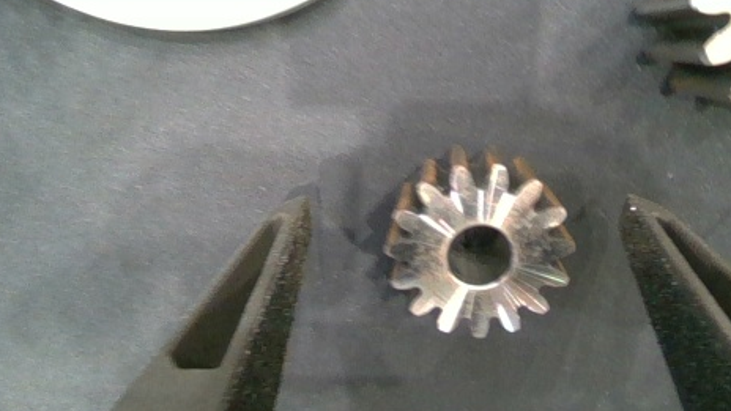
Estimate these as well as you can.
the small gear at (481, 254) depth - 117mm
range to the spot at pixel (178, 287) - 154mm
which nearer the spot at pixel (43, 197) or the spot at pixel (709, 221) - the spot at pixel (709, 221)
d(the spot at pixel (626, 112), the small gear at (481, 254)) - 51mm
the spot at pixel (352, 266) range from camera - 145mm
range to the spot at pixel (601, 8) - 116mm
